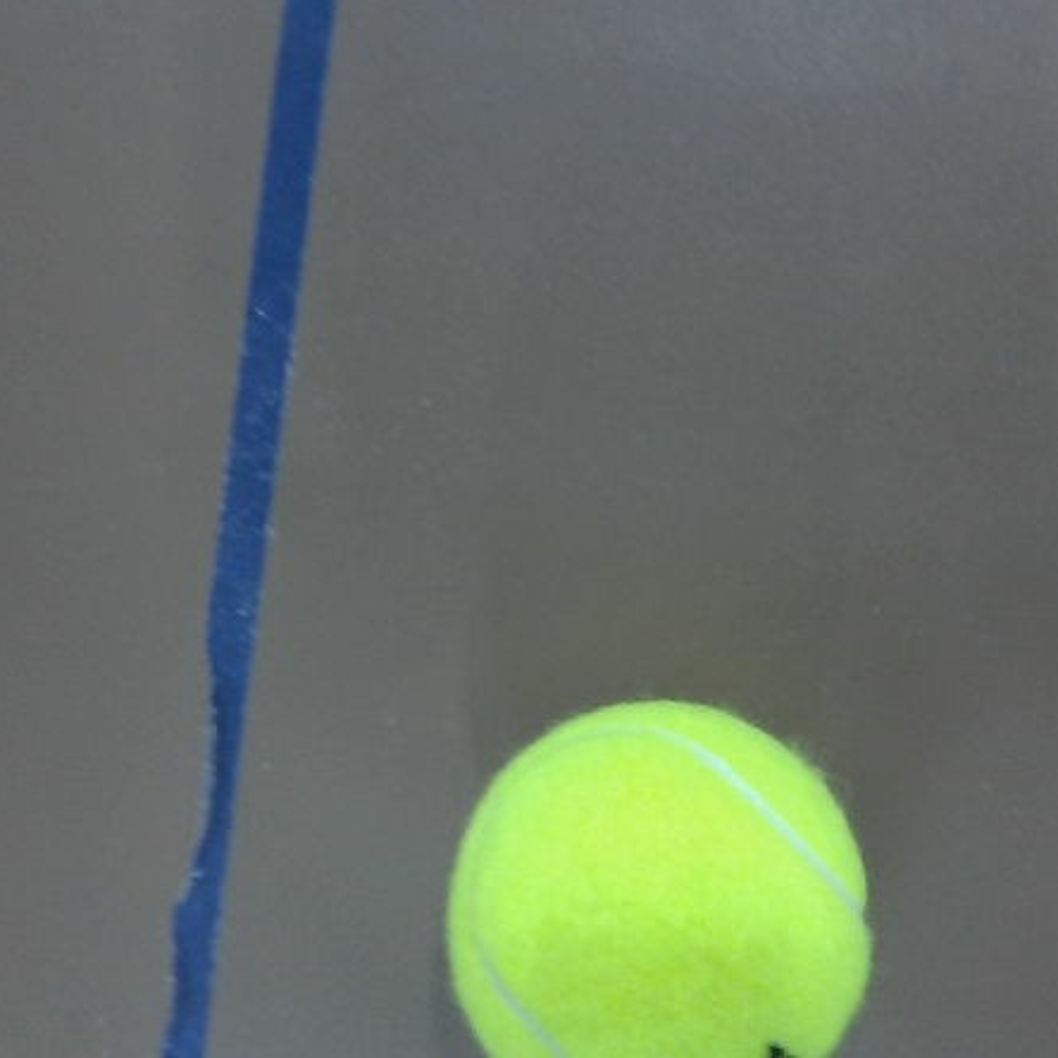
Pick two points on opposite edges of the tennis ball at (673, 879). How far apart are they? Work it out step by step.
Physical size ≈ 6.7 cm
Opposite edges: (453, 879), (863, 879)
Apparent size = 863 - 453 = 410 px
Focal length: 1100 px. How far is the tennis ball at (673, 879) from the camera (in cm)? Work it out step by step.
Distance = focal length * physical size / apparent size = 1100 * 6.7 / 410 = 18.0 cm
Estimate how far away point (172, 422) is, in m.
0.203
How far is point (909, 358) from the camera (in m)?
0.198
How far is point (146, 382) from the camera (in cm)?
20.2
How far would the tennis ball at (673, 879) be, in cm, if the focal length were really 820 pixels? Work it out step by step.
Distance = focal length * physical size / apparent size = 820 * 6.7 / 410 = 13.4 cm
